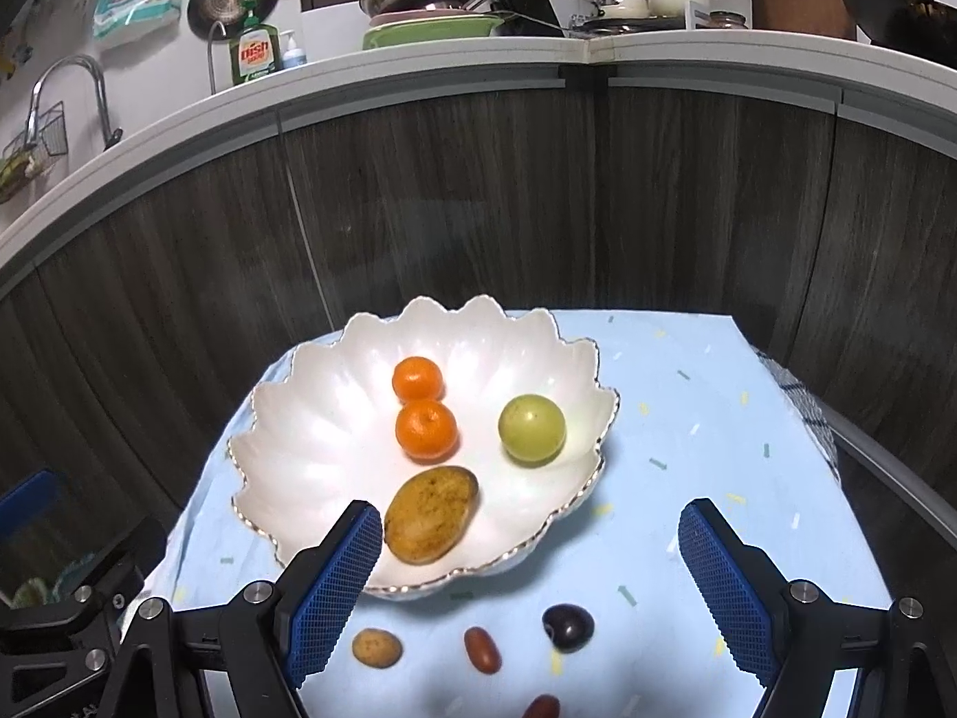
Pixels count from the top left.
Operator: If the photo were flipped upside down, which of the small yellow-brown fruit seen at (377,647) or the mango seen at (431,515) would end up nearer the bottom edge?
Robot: The mango
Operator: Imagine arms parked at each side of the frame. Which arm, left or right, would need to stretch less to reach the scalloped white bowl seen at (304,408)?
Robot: Left
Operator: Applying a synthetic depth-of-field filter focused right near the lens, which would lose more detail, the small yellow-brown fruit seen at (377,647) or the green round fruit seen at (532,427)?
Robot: The green round fruit
